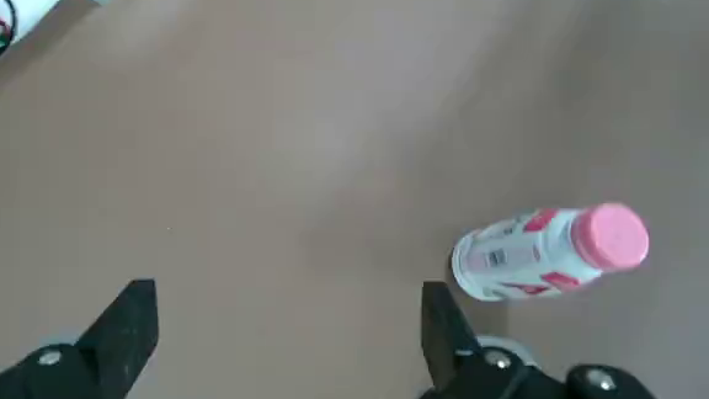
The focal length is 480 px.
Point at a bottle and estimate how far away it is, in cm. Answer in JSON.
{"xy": [543, 253], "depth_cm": 33.3}
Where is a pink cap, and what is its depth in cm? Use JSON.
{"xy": [608, 233], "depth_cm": 29.4}
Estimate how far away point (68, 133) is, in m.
0.48
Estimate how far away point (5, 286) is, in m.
0.42
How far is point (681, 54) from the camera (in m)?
0.60
